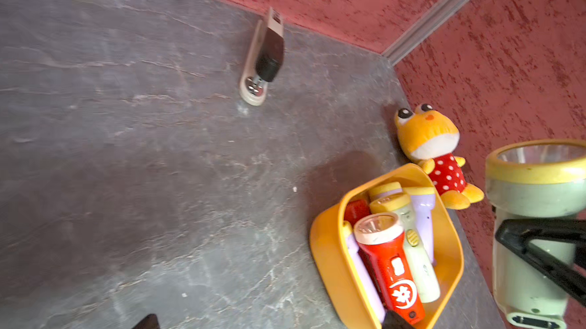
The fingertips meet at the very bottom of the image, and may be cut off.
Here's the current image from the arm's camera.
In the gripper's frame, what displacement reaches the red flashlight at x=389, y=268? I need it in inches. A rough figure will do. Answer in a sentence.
It's 5 in right, 3 in down and 5 in forward in the gripper's frame.
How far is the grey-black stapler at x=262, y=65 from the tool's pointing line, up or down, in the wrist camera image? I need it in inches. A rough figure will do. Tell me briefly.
Jog 4 in up.
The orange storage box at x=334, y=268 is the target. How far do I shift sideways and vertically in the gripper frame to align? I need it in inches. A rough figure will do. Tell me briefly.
Move the gripper 3 in right and 3 in down.
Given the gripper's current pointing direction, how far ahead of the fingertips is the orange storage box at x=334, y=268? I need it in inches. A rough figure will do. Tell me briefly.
The orange storage box at x=334, y=268: 5 in.
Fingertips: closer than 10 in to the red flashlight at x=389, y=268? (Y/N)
Y
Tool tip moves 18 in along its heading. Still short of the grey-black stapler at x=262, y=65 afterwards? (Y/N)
N
